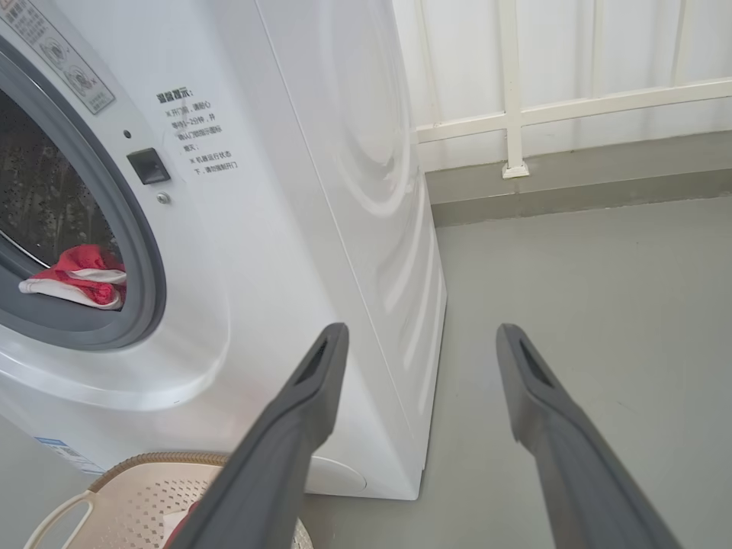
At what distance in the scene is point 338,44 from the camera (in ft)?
1.03

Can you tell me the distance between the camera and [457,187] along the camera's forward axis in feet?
3.25

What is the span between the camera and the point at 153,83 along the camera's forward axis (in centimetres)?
20.5

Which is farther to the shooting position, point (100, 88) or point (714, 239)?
point (714, 239)

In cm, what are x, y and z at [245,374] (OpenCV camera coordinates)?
(-10.7, 9.0, 34.9)

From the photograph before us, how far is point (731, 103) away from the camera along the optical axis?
0.81 m

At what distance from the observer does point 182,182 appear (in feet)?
0.85

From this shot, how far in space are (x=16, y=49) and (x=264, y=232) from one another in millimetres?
182

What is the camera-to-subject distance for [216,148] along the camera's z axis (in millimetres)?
218

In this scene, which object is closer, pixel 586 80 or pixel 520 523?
pixel 520 523

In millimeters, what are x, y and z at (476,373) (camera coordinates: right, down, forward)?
(180, 160, 592)

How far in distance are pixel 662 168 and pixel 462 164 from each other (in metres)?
0.49

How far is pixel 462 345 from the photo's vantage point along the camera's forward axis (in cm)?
64.9

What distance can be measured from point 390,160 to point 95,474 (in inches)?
28.99

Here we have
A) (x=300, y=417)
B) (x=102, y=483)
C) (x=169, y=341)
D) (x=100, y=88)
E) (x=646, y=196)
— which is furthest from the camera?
(x=646, y=196)

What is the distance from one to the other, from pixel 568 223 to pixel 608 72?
1.231ft

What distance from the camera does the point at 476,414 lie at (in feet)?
1.76

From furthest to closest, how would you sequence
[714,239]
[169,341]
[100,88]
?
1. [714,239]
2. [169,341]
3. [100,88]

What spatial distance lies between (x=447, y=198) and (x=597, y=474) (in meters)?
0.95

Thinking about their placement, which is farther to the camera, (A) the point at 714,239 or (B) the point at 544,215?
(B) the point at 544,215

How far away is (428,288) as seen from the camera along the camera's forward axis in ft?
1.87

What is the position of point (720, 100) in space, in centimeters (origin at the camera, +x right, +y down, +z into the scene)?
(88.5, -43.8, 81.4)

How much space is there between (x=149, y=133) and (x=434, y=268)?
472mm
